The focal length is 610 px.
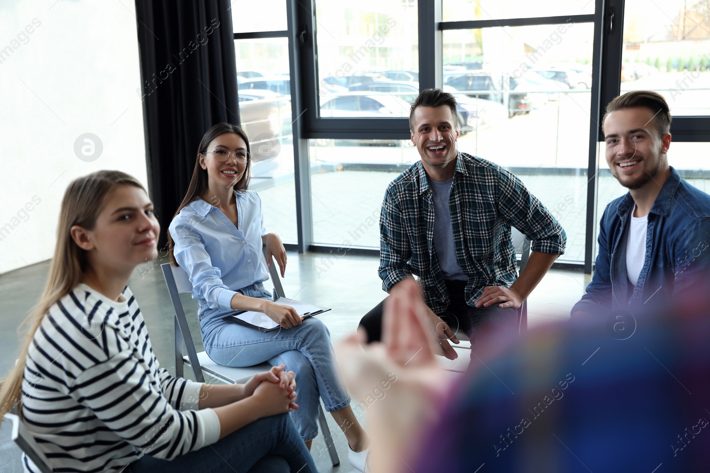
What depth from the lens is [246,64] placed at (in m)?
4.93

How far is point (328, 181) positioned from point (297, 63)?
0.94 meters

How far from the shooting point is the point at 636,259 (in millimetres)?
1755

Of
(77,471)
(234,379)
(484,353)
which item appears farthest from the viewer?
(234,379)

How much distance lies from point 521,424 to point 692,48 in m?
3.85

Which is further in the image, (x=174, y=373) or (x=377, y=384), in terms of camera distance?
(x=174, y=373)

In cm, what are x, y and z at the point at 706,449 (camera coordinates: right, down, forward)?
(31, 19, 54)

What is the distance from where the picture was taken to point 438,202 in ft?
7.57

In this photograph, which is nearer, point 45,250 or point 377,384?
point 377,384

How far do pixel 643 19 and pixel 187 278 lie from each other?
318cm

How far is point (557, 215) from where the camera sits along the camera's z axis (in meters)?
4.23

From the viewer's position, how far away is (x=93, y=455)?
1.20 meters

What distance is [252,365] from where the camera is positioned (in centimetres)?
198

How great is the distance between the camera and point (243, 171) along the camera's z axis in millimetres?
2371

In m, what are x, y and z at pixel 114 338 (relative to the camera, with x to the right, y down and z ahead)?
(-0.46, 0.20, 1.18)

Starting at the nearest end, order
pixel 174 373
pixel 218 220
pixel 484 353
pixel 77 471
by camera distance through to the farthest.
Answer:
pixel 484 353 < pixel 77 471 < pixel 218 220 < pixel 174 373

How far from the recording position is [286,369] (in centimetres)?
193

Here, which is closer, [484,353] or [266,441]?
[484,353]

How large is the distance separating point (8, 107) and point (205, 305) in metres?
3.17

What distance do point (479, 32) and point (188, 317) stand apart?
2.65m

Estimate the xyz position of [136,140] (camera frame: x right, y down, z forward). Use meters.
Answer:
(-1.82, -0.80, 5.11)

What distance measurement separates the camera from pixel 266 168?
5074 mm

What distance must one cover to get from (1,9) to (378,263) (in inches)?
126
